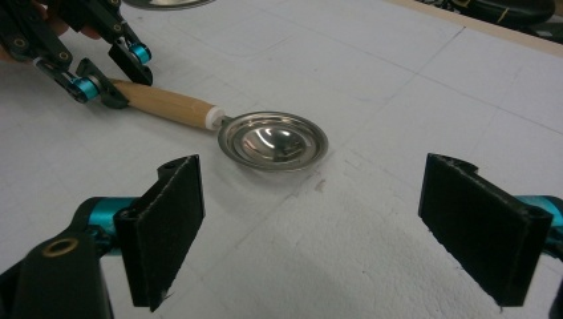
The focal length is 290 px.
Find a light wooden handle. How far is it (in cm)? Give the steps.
Location: (170, 105)
Opposite edges: (162, 116), (169, 92)
Size in pixels = √((169 - 162)² + (116 - 92)²) = 25 px
Real size ≈ 1.9 cm
Distance = focal length × real size / size in pixels = 290 × 1.9 / 25 = 22.0 cm
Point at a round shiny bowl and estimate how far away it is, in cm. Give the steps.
Location: (272, 141)
Opposite edges: (219, 141), (327, 141)
Size in pixels = 327 - 219 = 108 px
Real size ≈ 7.2 cm
Distance = focal length × real size / size in pixels = 290 × 7.2 / 108 = 19.3 cm
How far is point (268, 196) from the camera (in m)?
0.181
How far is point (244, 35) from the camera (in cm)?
31.4
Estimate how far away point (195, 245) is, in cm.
15.8
